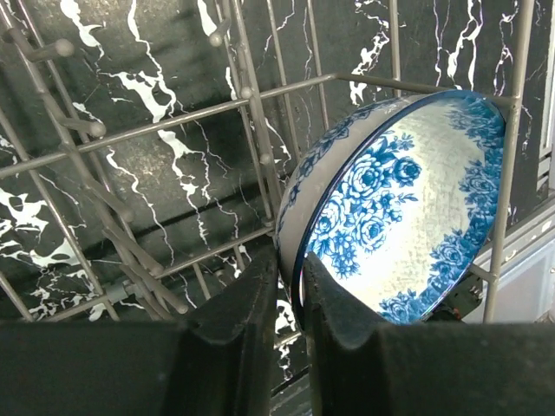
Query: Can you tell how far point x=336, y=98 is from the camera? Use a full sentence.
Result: Point x=336, y=98 appears at a camera distance of 29.6 cm.
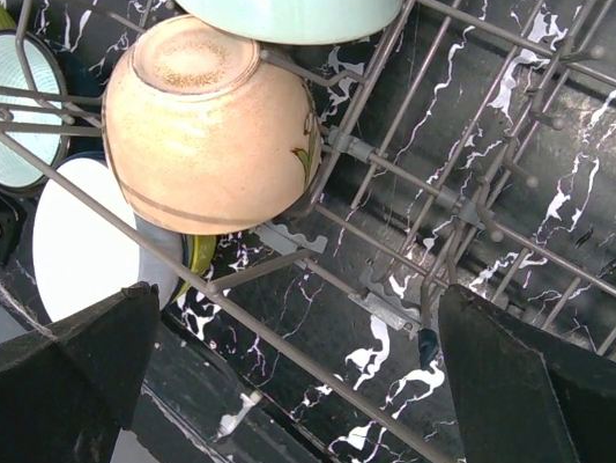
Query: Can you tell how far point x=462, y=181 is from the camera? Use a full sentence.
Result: Point x=462, y=181 appears at a camera distance of 31.0 cm.
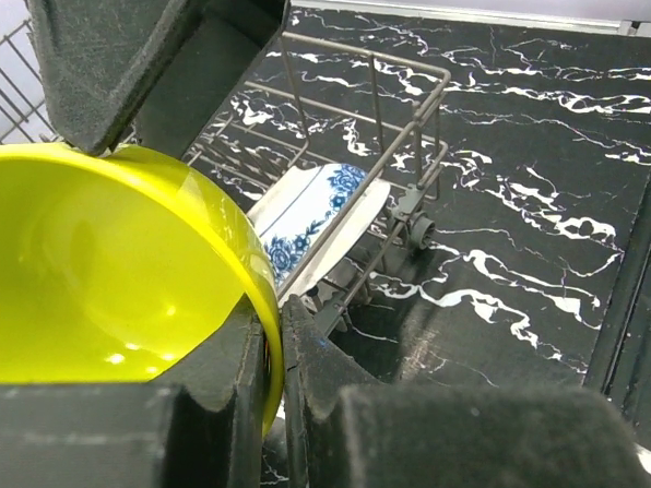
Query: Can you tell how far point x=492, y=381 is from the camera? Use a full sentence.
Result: Point x=492, y=381 appears at a camera distance of 36.4 cm.
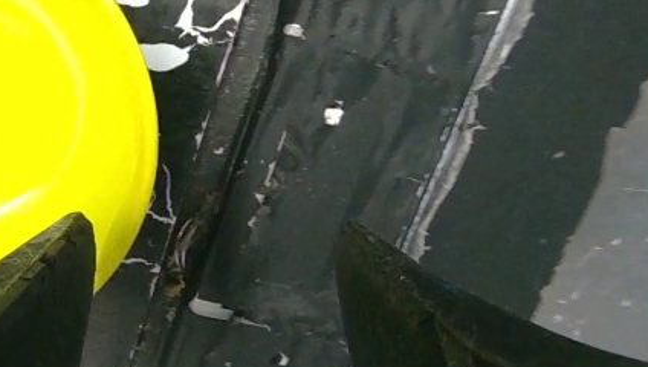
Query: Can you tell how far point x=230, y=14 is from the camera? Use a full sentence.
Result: Point x=230, y=14 appears at a camera distance of 19.2 cm.
